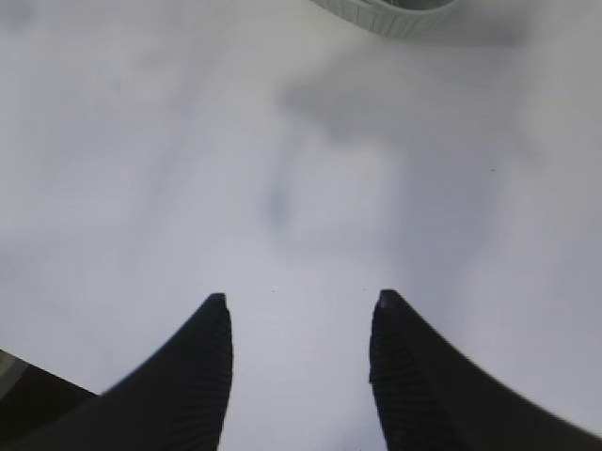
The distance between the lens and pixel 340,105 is 13.4 in.
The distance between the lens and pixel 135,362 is 14.3 in.
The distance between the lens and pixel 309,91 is 13.5 in.
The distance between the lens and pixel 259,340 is 13.9 in.
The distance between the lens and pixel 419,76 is 13.2 in.
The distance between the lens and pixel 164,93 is 13.8 in.
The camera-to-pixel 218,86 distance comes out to 13.7 in.
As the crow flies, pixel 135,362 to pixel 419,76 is 12.0 in.
